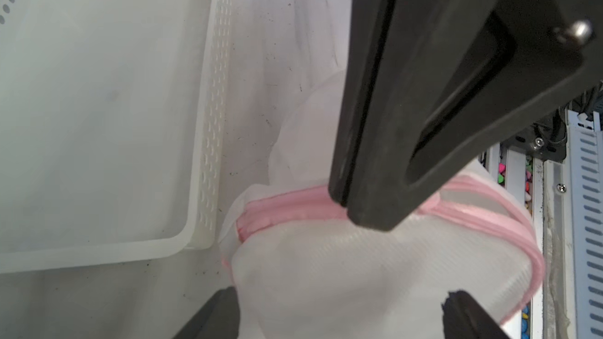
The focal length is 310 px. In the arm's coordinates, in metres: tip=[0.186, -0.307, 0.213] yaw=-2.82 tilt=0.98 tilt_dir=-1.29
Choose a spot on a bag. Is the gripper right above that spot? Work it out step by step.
Bag: pixel (342, 288)
Going straight down, the gripper lands at: (341, 309)
Offset right in the picture: about 0.000 m
Offset up in the picture: about 0.007 m
Picture right, in the arm's axes = (cos(yaw), sin(yaw)) = (cos(-2.82), sin(-2.82)) = (-0.949, -0.316)
Picture up, in the arm's axes = (-sin(yaw), cos(yaw)) = (0.316, -0.949)
Move = offset right * picture right + offset up * picture up = 0.000 * (-0.949, -0.316) + 0.007 * (0.316, -0.949) = (0.002, -0.007) m
Target = tip + move = (0.186, -0.307) + (0.002, -0.007) = (0.188, -0.314) m
Distance to move = sqrt(0.002^2 + (-0.007)^2) = 0.007 m
Lined up (within 0.02 m)? 0.007 < 0.02, so yes
